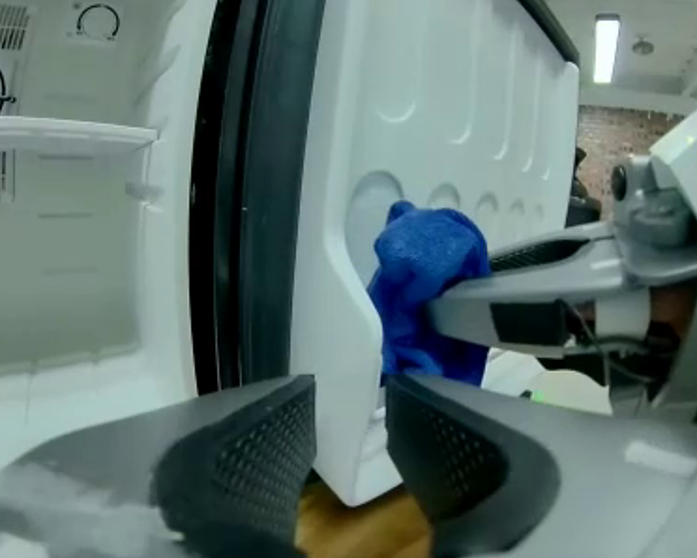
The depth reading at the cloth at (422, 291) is 13.3 cm.
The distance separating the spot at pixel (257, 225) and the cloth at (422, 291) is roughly 8.1 cm.
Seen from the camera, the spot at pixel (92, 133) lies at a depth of 11.4 cm.
